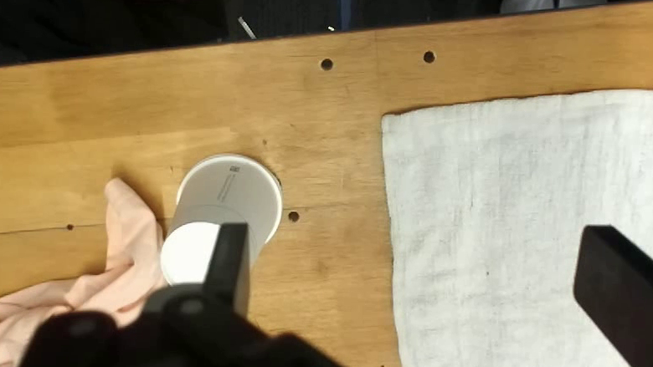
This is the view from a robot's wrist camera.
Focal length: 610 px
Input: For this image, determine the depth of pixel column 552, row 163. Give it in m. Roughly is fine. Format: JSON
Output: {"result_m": 0.51}
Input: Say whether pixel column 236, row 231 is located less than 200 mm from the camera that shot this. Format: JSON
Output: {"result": true}
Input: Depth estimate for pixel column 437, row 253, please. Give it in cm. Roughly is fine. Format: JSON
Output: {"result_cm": 54}
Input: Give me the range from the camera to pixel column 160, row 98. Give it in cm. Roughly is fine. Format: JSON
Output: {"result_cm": 51}
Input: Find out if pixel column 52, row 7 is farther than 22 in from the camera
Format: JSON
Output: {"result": true}
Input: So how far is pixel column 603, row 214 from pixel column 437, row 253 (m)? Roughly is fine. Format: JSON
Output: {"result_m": 0.14}
